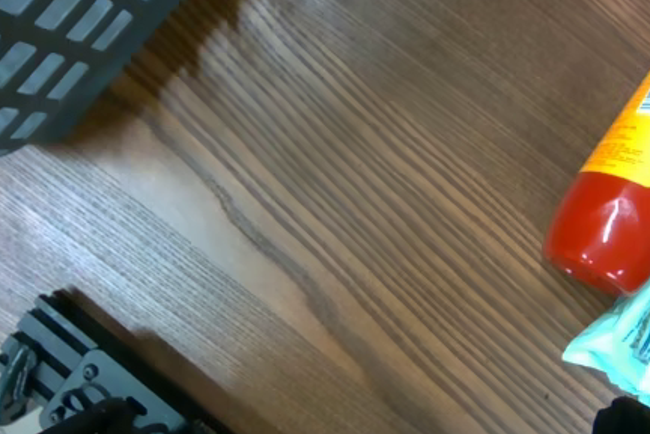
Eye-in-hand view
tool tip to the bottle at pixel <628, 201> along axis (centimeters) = 16.4
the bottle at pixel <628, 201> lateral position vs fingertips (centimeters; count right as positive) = +13.0
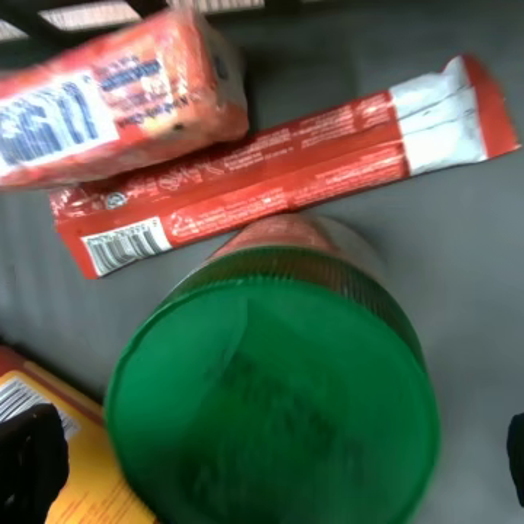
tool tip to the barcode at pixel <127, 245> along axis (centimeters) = 7.8
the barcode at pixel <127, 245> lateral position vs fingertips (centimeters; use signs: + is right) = -5.7
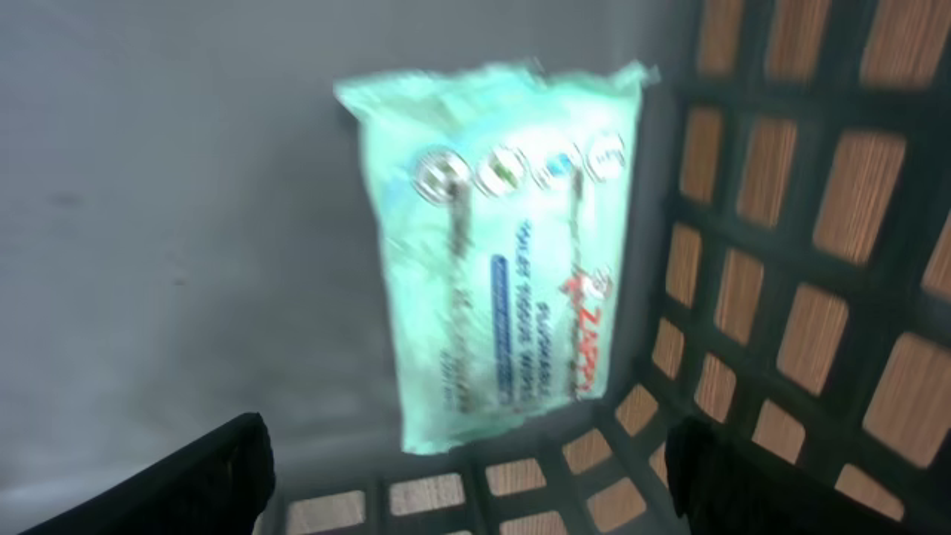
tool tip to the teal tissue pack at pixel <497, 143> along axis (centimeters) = 5.3
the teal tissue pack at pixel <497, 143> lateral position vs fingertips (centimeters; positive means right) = +0.6
